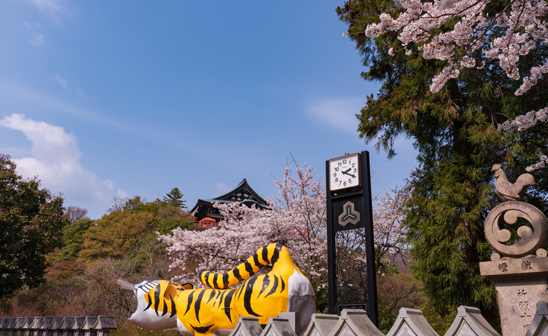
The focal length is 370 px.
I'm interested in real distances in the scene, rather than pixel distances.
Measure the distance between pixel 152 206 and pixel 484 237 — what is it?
33005 mm

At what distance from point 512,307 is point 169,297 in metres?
5.20

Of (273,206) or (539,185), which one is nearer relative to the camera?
(539,185)

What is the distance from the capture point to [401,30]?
979 centimetres

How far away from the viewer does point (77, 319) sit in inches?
207

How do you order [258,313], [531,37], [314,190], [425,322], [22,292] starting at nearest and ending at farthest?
1. [425,322]
2. [258,313]
3. [531,37]
4. [314,190]
5. [22,292]

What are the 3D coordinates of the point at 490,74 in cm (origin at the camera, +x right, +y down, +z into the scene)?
(562, -243, 955)

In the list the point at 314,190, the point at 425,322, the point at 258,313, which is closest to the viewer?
the point at 425,322

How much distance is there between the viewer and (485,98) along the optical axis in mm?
8852

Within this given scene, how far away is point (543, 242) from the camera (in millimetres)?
3691

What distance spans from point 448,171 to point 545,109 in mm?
2516

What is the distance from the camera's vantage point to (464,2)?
19.2 ft

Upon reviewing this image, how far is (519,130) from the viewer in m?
7.85

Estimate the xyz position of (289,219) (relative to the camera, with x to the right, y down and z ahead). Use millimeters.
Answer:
(481, 1621, 11609)

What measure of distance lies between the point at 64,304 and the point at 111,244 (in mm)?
6923

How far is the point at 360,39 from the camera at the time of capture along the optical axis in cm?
1155

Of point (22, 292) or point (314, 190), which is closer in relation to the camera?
point (314, 190)

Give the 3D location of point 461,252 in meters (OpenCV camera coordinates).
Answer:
(4.38, 1.98, 8.62)

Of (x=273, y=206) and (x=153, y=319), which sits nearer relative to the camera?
(x=153, y=319)

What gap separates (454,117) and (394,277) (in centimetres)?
1237

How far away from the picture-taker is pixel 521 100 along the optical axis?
27.1 ft

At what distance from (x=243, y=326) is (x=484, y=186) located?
768 centimetres

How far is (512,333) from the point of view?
389 cm
